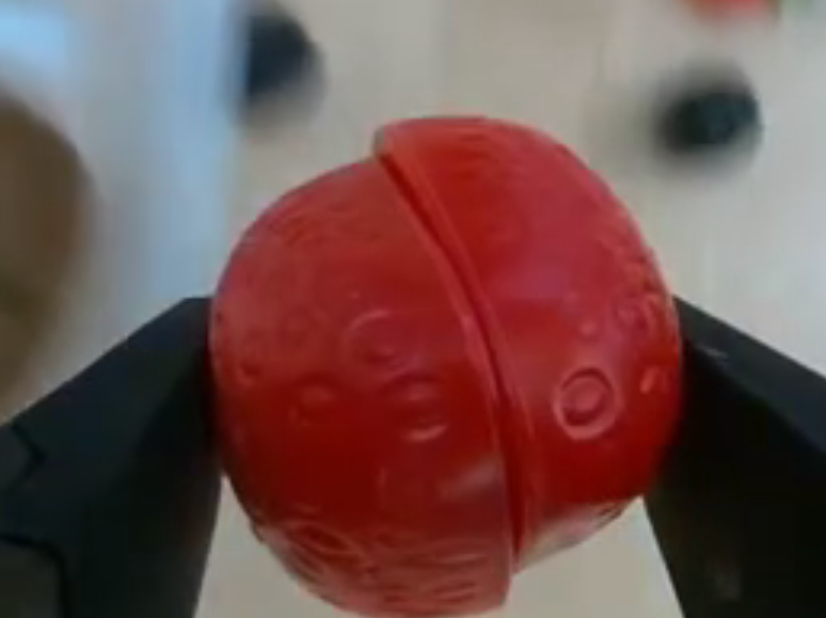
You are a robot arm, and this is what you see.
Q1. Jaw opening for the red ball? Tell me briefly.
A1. I'd say 42 millimetres.

